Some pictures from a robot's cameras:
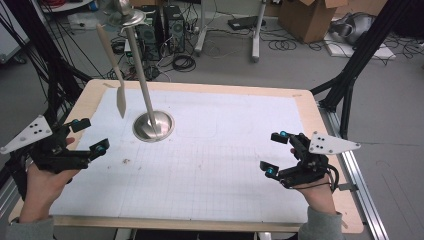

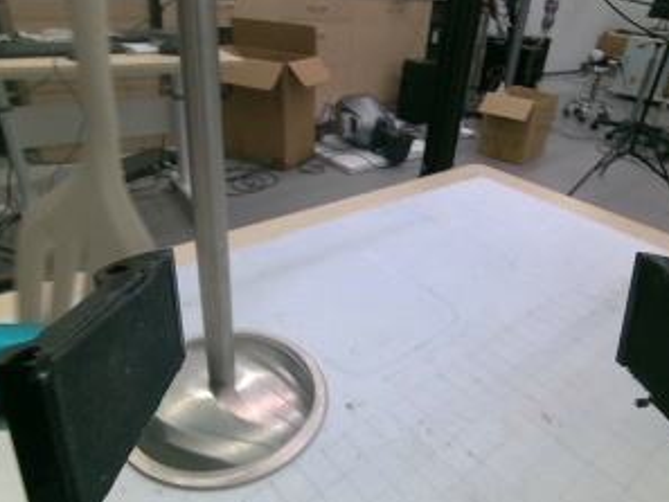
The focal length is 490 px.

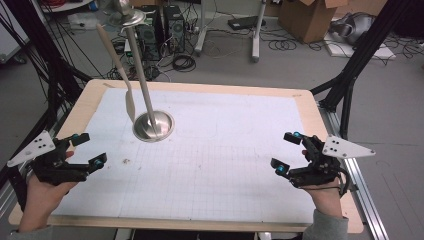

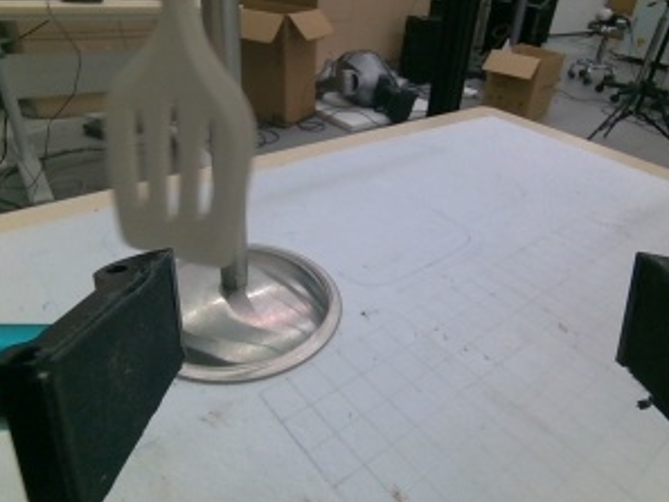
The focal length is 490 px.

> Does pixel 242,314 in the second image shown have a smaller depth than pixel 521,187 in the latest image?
yes
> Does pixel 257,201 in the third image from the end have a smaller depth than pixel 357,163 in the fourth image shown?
no
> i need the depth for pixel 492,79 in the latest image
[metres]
~2.82 meters
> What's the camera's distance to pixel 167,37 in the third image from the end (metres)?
~1.75 meters
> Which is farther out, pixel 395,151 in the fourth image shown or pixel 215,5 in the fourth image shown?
pixel 395,151 in the fourth image shown
